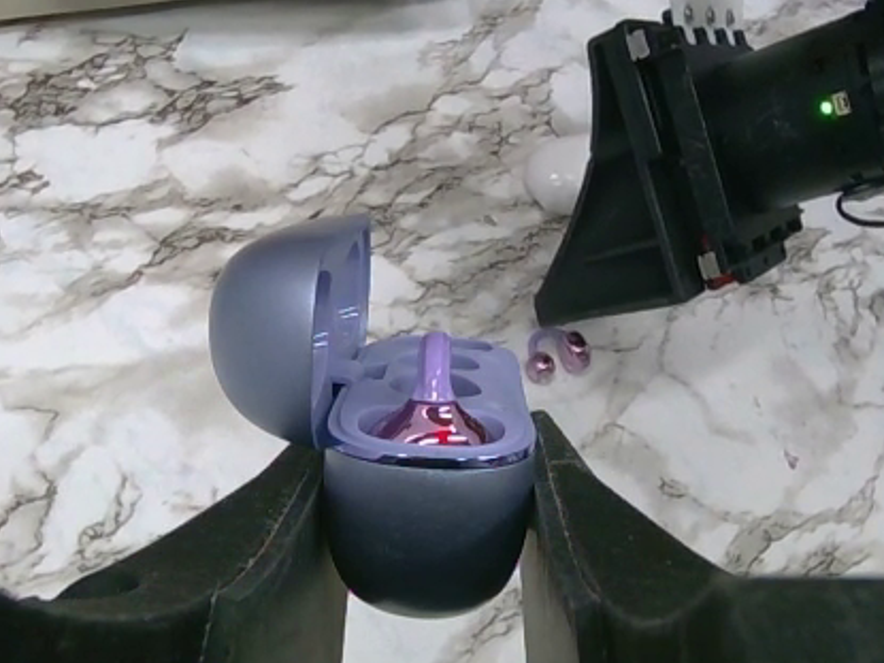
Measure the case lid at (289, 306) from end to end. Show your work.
Physical size ≈ 3.4 cm
Opposite edges: (289, 227), (289, 442)
Size in the image = 442 - 227 = 215 px
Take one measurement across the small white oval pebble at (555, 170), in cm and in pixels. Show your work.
Physical size ≈ 3.8 cm
Opposite edges: (548, 211), (562, 137)
Size in the image = √((562 - 548)² + (211 - 137)²) = 75 px
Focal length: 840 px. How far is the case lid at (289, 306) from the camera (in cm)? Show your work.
Distance from the camera = focal length · physical size / size in the image = 840 · 3.4 / 215 = 13.3 cm
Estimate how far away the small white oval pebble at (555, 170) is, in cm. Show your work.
Distance from the camera = focal length · physical size / size in the image = 840 · 3.8 / 75 = 42.6 cm
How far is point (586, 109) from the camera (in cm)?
46.4
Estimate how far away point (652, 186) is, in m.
0.293
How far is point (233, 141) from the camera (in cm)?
38.4
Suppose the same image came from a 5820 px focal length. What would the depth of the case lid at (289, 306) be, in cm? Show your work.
Distance from the camera = focal length · physical size / size in the image = 5820 · 3.4 / 215 = 92.0 cm
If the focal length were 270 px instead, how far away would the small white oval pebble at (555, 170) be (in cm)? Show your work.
Distance from the camera = focal length · physical size / size in the image = 270 · 3.8 / 75 = 13.7 cm
